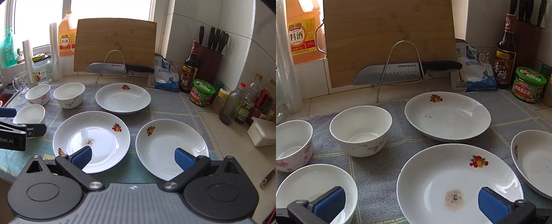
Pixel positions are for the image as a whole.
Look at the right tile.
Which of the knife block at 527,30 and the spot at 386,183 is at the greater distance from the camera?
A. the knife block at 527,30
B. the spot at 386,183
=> A. the knife block at 527,30
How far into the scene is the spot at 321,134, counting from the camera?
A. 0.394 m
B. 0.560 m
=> A. 0.394 m
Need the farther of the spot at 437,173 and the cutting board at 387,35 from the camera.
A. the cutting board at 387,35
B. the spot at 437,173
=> A. the cutting board at 387,35
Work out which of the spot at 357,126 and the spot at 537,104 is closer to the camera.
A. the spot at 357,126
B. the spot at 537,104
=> A. the spot at 357,126
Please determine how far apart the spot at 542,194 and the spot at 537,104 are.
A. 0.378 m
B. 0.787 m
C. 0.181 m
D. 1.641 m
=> A. 0.378 m
